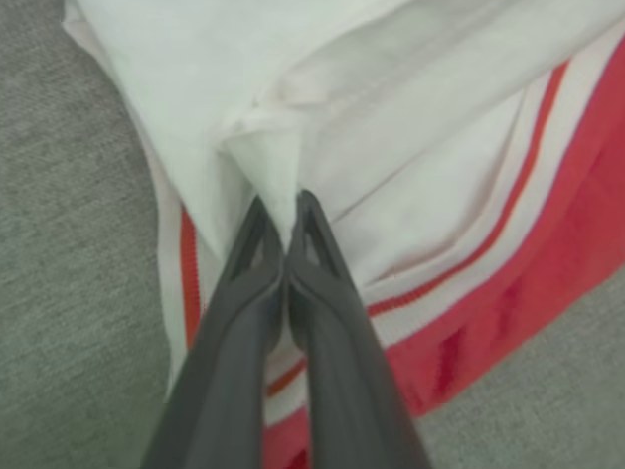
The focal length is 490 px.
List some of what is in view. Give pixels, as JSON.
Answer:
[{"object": "white sleeve fabric", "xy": [268, 160]}]

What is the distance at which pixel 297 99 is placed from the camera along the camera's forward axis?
0.10 metres

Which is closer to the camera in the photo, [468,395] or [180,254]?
[180,254]

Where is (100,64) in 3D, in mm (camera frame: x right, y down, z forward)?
(-46, -37, 98)

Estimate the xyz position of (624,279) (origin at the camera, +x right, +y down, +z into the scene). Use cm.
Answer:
(7.8, 1.1, 13.0)

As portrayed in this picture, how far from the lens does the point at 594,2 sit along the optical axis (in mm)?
114

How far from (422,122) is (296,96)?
2.9cm

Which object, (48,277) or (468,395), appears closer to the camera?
(48,277)

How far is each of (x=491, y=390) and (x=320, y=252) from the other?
0.06 metres

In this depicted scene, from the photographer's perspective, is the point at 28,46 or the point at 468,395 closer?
the point at 28,46

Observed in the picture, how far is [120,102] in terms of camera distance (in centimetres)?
9.9

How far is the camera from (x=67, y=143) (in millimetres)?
98

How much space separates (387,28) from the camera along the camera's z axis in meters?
0.10

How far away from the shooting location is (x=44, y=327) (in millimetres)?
101

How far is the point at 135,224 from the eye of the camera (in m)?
0.10

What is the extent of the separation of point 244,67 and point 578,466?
0.424ft

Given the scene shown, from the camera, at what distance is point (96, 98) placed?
98 millimetres

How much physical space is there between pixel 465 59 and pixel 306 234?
56 millimetres
